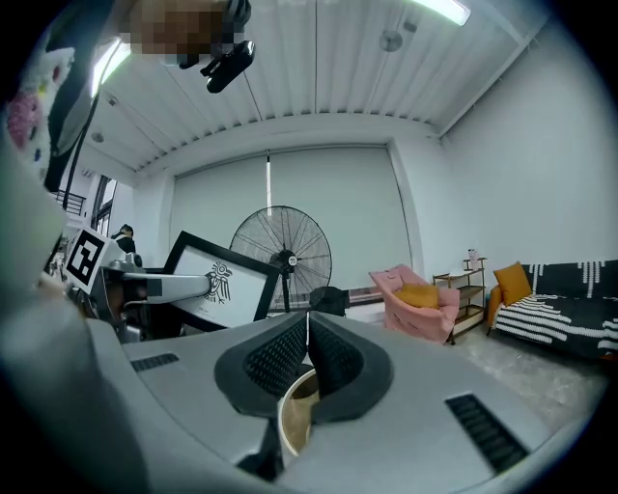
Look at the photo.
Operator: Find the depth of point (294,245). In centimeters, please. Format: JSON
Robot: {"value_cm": 103.3}
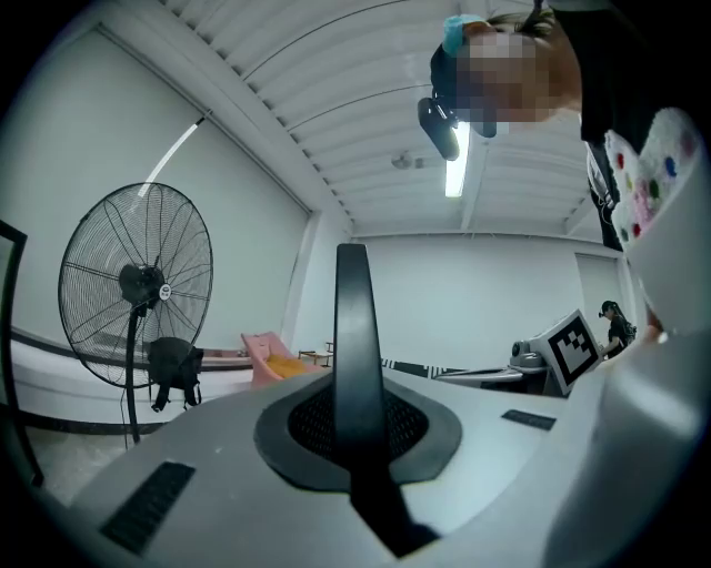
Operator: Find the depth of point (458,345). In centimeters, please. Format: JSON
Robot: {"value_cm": 210.2}
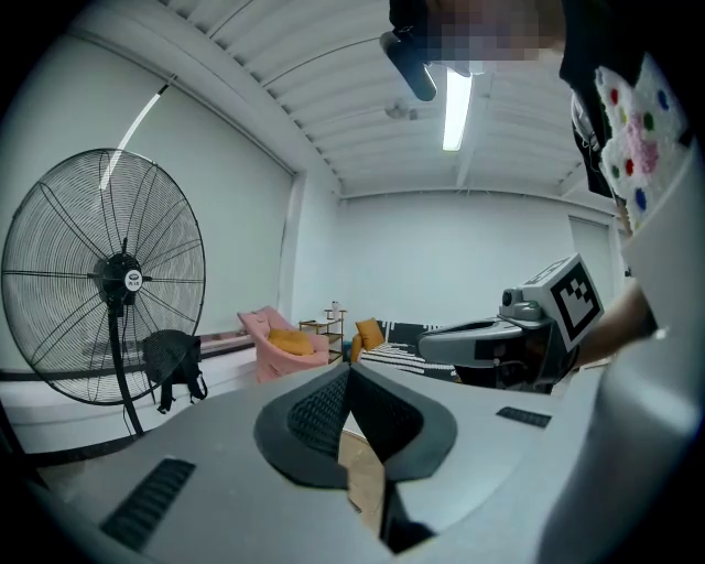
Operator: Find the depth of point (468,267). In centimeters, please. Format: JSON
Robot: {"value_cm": 216.1}
